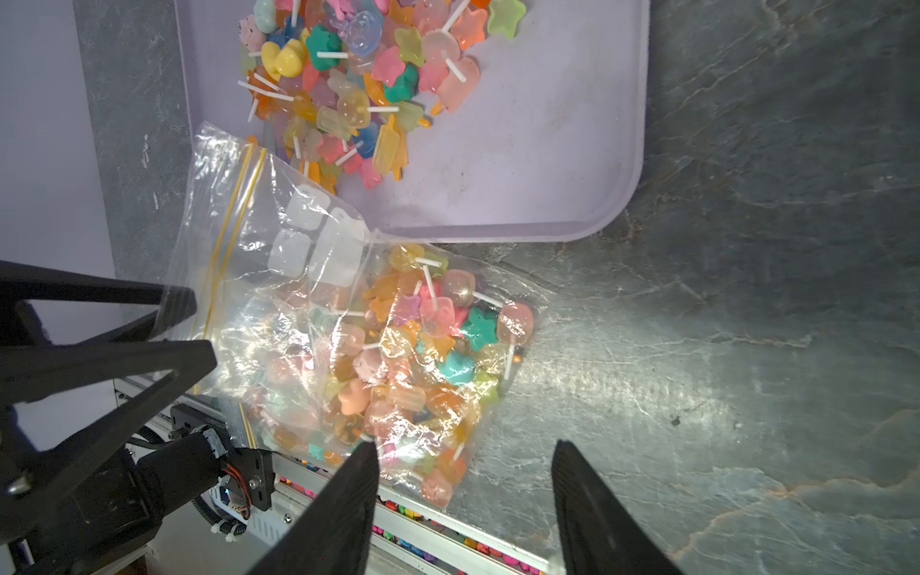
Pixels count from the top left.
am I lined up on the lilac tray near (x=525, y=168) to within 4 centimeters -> no
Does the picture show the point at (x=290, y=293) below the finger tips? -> no
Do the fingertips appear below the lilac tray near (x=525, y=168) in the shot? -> yes
